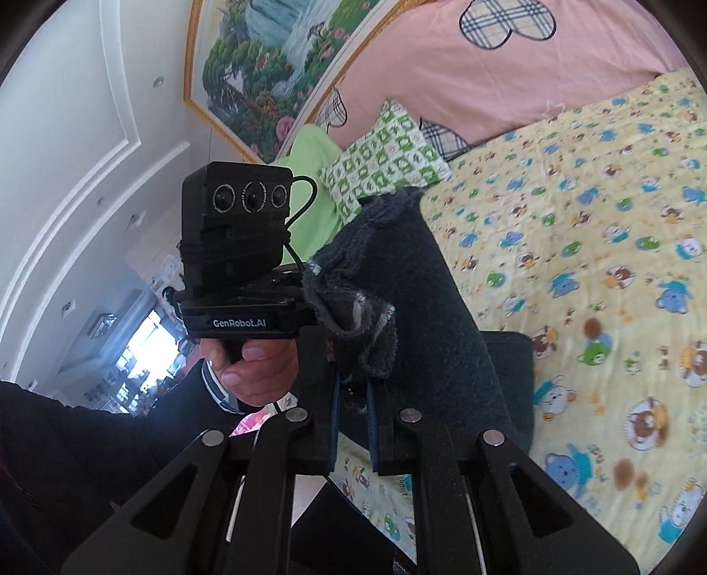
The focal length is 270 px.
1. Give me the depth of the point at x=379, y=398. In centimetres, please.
about 8.6 cm
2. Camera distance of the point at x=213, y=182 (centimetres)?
about 12.4 cm
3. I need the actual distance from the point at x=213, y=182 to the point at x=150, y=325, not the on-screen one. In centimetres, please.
about 481.3 cm
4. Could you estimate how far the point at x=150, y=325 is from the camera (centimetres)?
about 360.7 cm
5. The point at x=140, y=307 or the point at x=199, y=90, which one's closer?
the point at x=199, y=90
